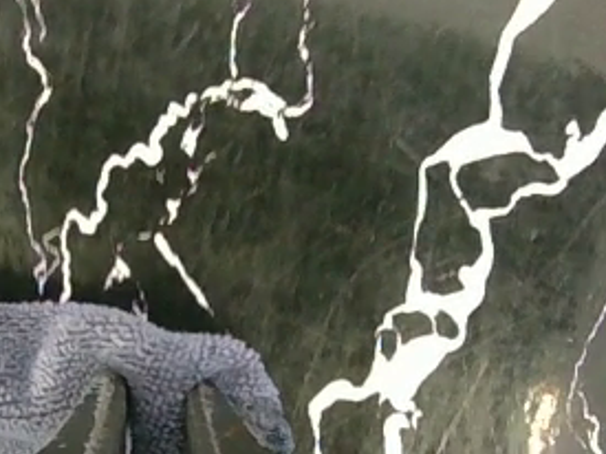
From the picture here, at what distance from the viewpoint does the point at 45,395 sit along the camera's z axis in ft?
0.525

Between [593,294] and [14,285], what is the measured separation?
0.114 metres

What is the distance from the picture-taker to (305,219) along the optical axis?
0.564 ft

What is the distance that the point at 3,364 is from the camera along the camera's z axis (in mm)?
160

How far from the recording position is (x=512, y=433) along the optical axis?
0.179m

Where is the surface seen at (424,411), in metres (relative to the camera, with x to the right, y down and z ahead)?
(0.024, 0.037, 0.177)

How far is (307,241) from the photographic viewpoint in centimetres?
17.2

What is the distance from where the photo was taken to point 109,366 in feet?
0.513

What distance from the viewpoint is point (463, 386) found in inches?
6.98

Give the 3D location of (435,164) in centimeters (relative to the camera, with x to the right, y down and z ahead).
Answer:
(2.5, -1.2, 17.4)

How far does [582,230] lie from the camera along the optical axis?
178 mm

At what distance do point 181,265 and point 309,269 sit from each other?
0.025 m

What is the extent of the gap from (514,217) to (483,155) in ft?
0.044

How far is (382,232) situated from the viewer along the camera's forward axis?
17.4 centimetres

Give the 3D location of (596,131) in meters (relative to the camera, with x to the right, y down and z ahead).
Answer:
(0.055, -0.018, 0.178)
